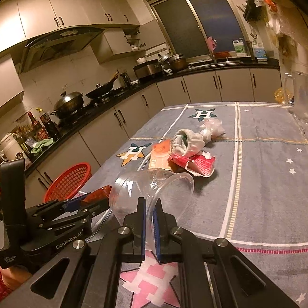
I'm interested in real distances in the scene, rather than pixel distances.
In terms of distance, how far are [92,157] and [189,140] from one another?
0.906m

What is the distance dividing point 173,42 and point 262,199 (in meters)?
2.262

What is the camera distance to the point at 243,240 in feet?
0.450

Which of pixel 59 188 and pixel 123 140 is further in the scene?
pixel 123 140

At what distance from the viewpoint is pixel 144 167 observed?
33.5cm

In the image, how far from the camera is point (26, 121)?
3.030 ft

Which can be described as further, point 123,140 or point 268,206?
point 123,140

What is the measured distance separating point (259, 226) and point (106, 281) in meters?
0.200

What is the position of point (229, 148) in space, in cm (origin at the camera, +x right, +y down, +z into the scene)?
(16.9, -1.5, 29.2)

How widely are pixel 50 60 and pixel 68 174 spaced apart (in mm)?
1413

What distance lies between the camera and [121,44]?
143.3 cm

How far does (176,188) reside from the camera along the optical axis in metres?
0.186

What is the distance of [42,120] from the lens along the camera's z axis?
84.7cm

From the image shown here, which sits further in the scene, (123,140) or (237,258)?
(123,140)

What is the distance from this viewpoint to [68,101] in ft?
3.251

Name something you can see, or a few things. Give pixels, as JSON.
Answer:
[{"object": "clear plastic cup", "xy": [151, 186]}]

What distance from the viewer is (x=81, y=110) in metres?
1.157

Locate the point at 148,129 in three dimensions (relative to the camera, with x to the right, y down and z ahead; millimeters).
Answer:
(-18, -84, 506)
